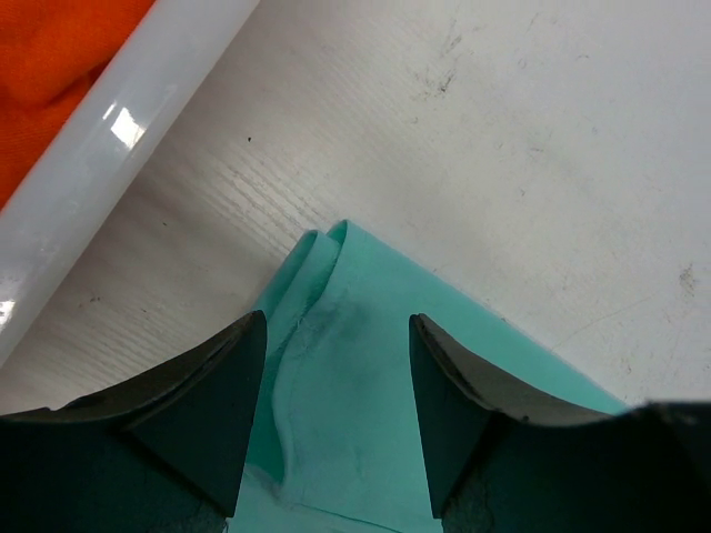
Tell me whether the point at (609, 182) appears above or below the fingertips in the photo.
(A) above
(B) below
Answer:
A
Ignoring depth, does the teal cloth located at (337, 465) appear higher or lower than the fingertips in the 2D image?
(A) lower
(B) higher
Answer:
A
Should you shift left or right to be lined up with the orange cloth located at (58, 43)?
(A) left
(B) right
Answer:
A
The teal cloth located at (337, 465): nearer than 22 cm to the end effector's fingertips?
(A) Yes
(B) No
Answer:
A
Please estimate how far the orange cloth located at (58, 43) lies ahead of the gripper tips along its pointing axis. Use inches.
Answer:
0.4 in.
